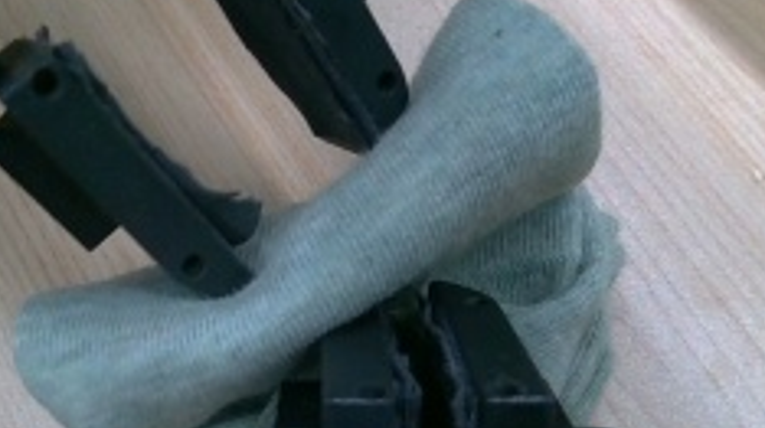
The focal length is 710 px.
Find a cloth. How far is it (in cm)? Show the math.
Pixel: (138, 354)
Endpoints: (56, 416), (577, 49)
Size in pixels = √((577 − 56)² + (416 − 49)²) = 637 px
Physical size ≈ 7.0 cm
Distance from the camera = focal length × physical size / size in pixels = 710 × 7.0 / 637 = 7.8 cm
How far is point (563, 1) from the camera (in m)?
0.146
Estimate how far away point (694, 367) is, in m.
0.122
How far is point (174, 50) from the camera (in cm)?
15.0
